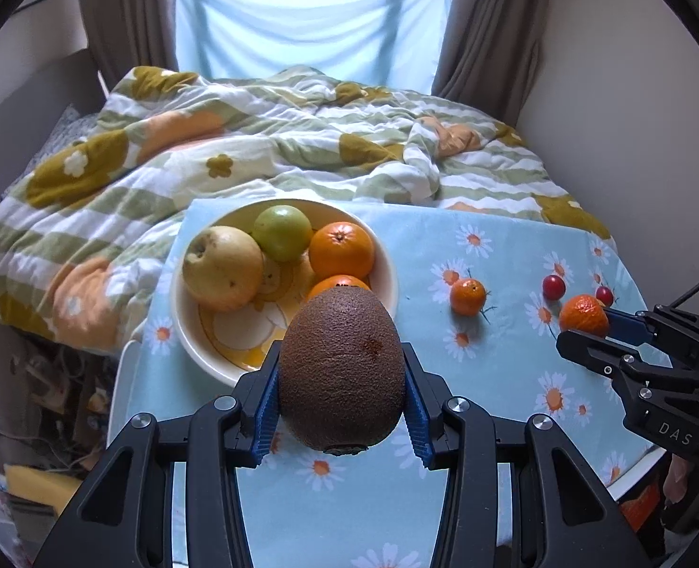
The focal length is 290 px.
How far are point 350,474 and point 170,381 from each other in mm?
168

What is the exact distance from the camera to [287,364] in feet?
0.321

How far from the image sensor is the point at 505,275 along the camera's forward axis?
31.8 centimetres

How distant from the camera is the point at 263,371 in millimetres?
98

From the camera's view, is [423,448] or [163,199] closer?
[423,448]

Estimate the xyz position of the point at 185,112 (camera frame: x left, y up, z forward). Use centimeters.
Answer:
(44.4, 46.5, 60.0)

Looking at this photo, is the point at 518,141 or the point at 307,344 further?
the point at 518,141

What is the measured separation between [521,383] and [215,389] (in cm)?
28.7

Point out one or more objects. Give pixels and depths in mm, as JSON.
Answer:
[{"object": "small green apple", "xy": [282, 233], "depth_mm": 248}, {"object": "fuzzy brown oval kiwi", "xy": [343, 371], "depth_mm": 91}, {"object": "yellow pear", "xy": [224, 269], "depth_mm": 207}]

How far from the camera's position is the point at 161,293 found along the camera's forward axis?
0.824 ft

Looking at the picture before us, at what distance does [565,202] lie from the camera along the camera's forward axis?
614 millimetres

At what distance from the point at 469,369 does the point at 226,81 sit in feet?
4.404

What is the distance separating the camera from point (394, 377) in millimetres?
96

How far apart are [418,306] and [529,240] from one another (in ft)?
0.731

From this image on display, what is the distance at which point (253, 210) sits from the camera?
285 millimetres

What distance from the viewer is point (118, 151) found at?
0.521 meters

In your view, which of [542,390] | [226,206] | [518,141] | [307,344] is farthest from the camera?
[518,141]

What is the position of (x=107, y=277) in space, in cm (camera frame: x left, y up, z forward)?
(49.7, 0.9, 44.9)
